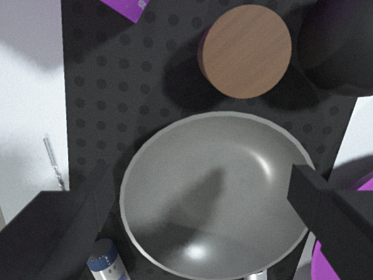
Is the spot at <335, 21> at a shallower depth than the battery at <108, 267>?
Yes
how far away is the cylinder at <245, 51> from the camera in this shot
5.2in, roughly.
Need depth of the spot at <11, 118> from the camera.
7.4in, roughly.
If I drew a straight line from the cylinder at <245, 51> to the battery at <108, 267>, how long would it be?
Approximately 7.9in.
What's the distance from my viewpoint to the bowl at <214, 196>?
Around 8.3in.
For this image, is the camera closer to the spot at <285, 57> or not, when compared with the spot at <109, 256>?
Yes
which of the spot at <146, 50> and the spot at <182, 256> does the camera see from farther away
The spot at <182, 256> sits farther back.
